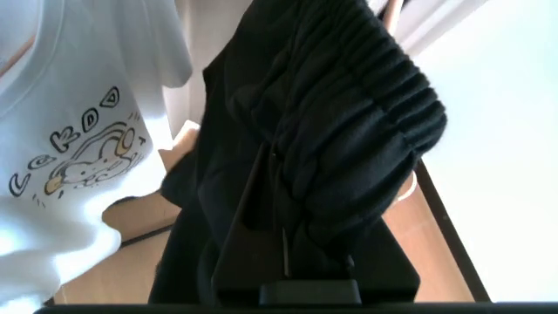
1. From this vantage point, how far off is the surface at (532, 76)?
about 1.000 m
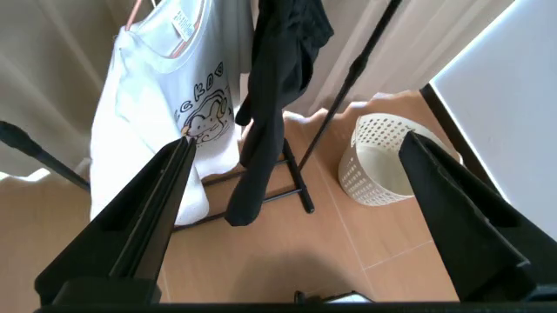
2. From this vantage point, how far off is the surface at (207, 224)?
about 1.262 m
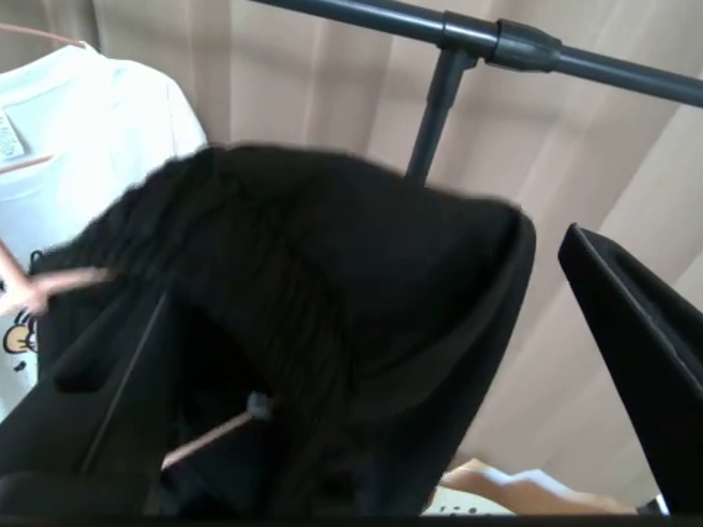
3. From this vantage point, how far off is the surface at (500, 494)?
about 1.303 m
